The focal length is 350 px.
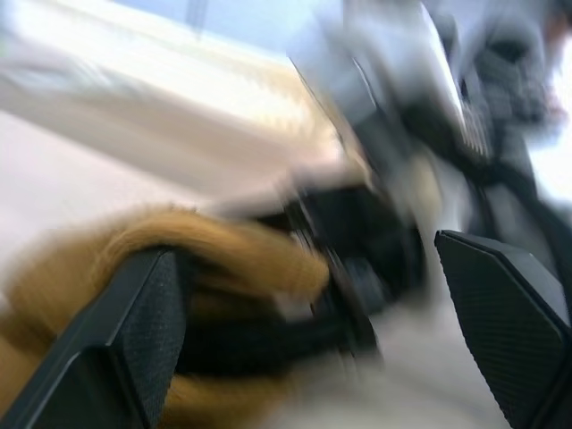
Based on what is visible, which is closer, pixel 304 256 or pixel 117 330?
pixel 117 330

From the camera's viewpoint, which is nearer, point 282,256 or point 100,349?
point 100,349

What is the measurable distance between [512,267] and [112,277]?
79mm

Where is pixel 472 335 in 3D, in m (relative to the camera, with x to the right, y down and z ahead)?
(0.044, 0.028, 0.082)

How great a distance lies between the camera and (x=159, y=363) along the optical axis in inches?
2.82

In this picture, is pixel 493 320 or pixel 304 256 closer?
pixel 493 320

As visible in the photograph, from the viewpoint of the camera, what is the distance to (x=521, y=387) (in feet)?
0.212

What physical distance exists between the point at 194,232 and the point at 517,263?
0.069 metres

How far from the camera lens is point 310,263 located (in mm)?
100

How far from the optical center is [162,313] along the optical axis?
73 millimetres

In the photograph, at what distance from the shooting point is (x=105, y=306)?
62 mm

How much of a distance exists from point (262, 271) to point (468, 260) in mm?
51

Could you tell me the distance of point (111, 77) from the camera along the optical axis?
11.42 inches

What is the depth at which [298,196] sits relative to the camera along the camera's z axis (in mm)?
130

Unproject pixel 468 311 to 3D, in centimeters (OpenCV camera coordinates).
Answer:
(4.4, 2.2, 8.4)

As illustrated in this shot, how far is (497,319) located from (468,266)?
1.5 centimetres

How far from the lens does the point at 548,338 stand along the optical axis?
58mm

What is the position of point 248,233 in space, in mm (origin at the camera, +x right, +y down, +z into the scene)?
(-10, 4, 91)

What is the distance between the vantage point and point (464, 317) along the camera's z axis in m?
0.086

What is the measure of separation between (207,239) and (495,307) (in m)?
0.064
